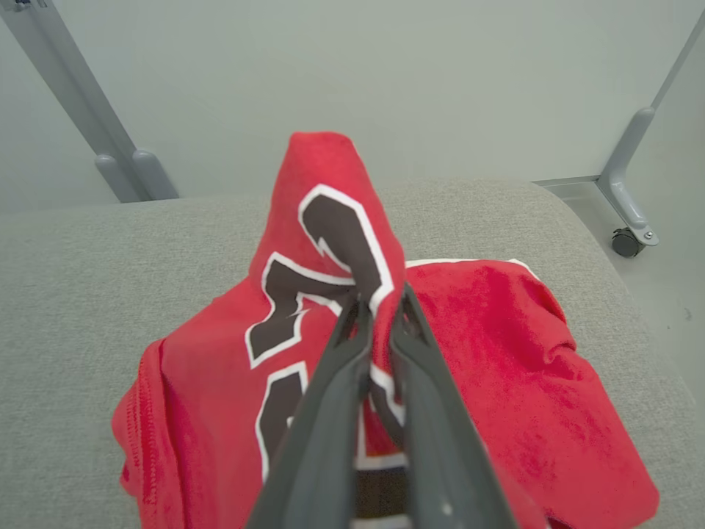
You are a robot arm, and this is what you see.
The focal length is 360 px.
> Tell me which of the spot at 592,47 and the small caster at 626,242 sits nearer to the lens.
spot at 592,47
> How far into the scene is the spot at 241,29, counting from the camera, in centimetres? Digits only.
51.9
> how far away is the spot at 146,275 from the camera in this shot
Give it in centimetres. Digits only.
30.4
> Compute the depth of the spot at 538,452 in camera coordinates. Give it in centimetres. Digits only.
18.2
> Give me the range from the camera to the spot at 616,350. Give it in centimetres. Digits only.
24.8
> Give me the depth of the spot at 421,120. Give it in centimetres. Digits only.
65.4
